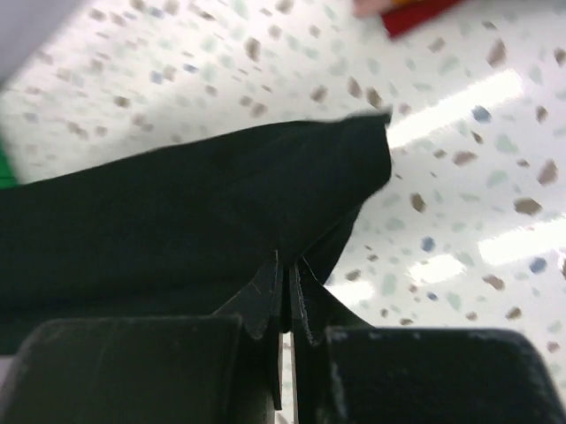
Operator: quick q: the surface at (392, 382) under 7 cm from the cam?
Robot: Yes.
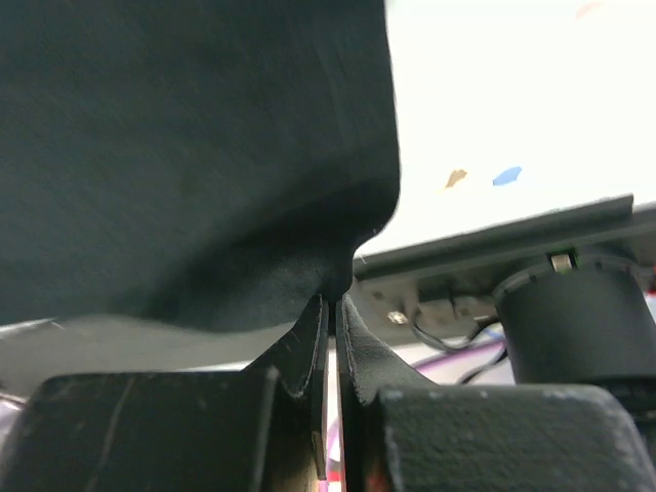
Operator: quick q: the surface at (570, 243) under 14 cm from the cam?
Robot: No.
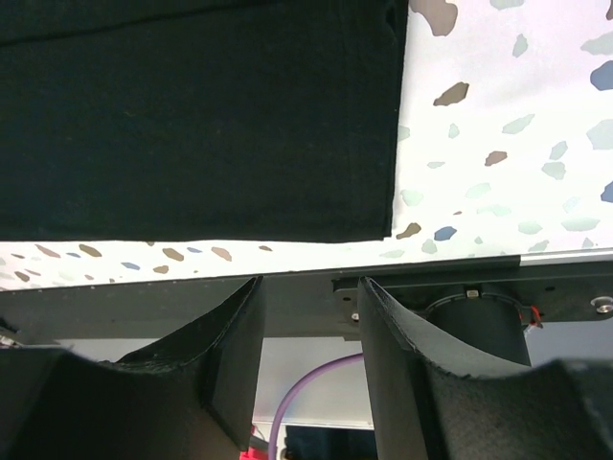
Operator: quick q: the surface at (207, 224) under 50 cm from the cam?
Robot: Yes.
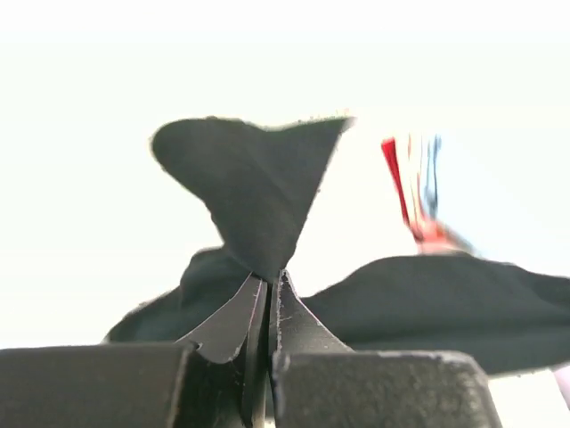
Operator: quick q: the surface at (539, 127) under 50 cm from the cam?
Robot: No.
